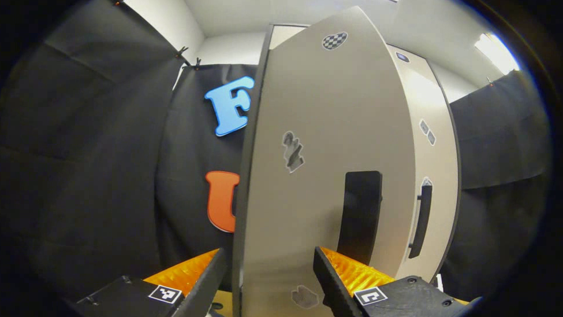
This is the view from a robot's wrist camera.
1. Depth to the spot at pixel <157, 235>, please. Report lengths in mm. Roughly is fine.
577
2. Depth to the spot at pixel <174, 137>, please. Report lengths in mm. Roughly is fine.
684
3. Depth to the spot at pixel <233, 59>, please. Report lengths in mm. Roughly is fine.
1246
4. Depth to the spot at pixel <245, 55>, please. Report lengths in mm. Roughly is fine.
1254
